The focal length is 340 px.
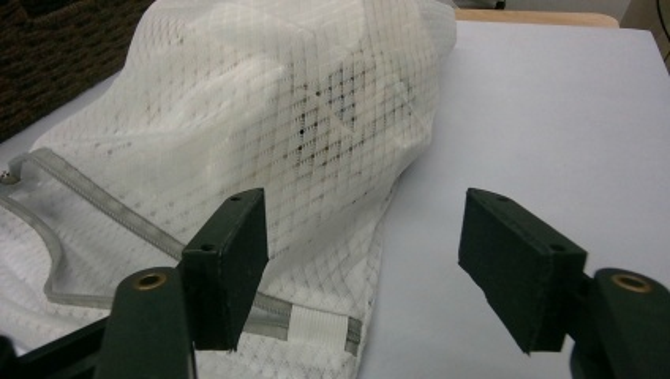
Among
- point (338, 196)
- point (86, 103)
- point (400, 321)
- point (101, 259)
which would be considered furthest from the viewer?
point (86, 103)

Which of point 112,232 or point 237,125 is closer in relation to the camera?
point 237,125

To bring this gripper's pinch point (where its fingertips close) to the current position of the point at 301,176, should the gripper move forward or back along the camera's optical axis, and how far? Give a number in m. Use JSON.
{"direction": "forward", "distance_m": 0.058}

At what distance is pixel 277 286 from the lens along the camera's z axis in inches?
6.46

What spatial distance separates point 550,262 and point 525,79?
258 mm

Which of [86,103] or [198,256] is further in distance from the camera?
[86,103]

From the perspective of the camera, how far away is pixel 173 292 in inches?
2.40

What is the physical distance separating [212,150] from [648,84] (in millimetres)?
312

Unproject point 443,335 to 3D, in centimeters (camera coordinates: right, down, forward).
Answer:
(4.6, 6.2, 14.4)

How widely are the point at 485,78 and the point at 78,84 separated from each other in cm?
38.7

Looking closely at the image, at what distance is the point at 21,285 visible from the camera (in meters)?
0.19

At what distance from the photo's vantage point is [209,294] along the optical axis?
0.07 metres

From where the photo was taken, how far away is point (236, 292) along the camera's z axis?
0.245 feet

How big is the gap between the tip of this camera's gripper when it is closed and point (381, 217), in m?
0.08

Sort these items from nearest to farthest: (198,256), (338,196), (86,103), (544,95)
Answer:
(198,256)
(338,196)
(544,95)
(86,103)

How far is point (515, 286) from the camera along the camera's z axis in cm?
7.7

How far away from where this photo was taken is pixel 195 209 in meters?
0.17

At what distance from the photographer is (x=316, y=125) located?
17.2 centimetres

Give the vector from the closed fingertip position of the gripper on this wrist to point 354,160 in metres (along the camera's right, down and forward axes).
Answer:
(0.002, -0.021, 0.065)

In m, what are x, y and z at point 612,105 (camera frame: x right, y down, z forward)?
(0.197, -0.060, 0.242)

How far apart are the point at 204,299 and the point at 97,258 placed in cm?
16.9

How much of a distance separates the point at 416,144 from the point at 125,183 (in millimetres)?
158

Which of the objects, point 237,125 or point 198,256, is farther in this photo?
point 237,125

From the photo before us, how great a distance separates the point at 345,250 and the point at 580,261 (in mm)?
118

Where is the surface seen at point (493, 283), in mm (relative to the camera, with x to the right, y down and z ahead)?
(40, 24, 85)

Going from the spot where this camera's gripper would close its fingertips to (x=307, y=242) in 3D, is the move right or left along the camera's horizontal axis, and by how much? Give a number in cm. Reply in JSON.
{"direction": "left", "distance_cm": 2.2}

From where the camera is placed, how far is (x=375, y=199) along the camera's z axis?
7.39 inches
